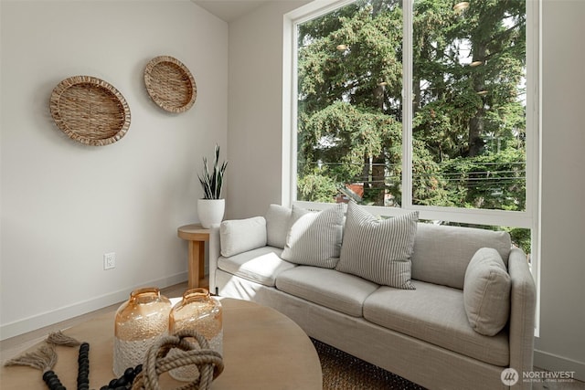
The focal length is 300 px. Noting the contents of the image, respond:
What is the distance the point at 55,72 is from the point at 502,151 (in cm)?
314

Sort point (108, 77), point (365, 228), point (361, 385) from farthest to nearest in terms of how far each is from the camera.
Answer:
point (108, 77) > point (365, 228) > point (361, 385)

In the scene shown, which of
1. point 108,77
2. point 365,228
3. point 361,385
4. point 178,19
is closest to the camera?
point 361,385

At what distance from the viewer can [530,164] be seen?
6.06ft

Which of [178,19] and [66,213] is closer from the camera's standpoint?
[66,213]

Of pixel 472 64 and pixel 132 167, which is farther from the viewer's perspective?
pixel 132 167

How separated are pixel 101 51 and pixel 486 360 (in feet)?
10.4

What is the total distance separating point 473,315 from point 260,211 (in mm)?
2195

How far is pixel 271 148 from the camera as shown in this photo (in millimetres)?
3006

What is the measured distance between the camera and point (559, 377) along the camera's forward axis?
1.62 meters

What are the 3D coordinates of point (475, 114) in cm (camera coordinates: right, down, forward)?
(127, -56, 205)

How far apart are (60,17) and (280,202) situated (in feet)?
7.25

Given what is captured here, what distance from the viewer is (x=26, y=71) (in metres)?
1.99

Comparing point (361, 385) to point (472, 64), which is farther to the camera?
point (472, 64)

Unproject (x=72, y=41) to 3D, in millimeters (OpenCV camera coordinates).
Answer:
(-1629, -1138, 2186)

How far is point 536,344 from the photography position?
68.7 inches

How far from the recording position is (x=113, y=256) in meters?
2.48

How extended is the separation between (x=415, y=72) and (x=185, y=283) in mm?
2841

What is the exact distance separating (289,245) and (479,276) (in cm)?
126

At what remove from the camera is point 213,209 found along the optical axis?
273cm

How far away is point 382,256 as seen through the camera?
1778 millimetres

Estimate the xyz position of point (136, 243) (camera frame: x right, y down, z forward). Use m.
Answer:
(-1.39, 0.43, 2.64)

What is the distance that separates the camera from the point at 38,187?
80.8 inches
